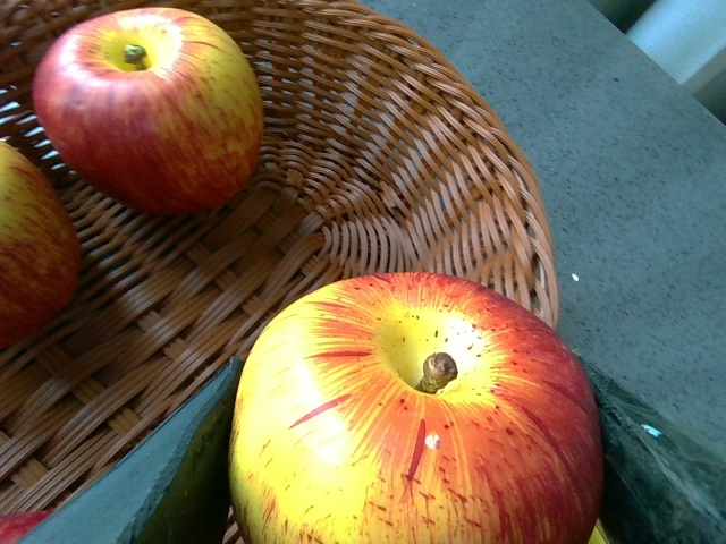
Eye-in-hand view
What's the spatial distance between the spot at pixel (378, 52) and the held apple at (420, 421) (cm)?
About 17.5 cm
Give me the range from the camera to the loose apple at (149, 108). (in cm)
About 13.5 cm
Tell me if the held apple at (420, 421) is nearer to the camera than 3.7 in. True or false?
True
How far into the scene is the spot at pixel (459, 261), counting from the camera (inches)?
About 7.4 in
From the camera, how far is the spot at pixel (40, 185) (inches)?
About 5.4 in
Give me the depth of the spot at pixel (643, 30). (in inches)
About 14.5 in
